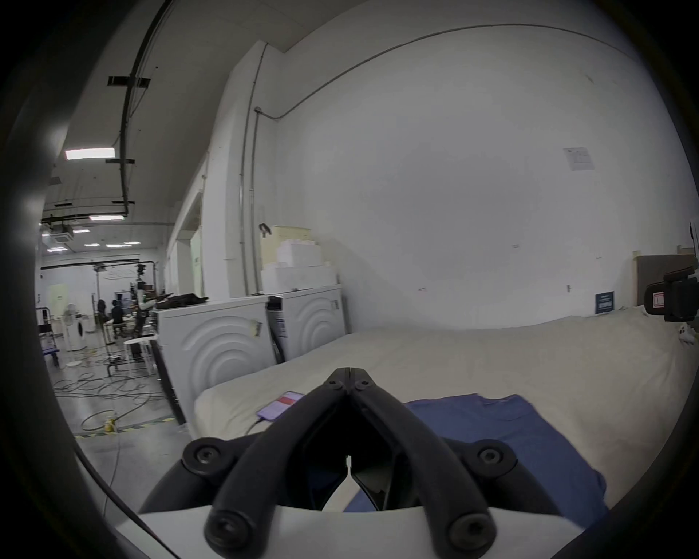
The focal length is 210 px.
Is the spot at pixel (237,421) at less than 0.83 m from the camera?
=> Yes
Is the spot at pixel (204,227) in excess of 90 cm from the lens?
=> Yes
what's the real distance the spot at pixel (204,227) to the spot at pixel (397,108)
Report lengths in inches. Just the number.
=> 93.0
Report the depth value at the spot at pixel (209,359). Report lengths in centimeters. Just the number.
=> 71.2
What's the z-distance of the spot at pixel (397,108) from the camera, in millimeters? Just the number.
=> 1252
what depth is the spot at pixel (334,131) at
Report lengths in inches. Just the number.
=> 64.2
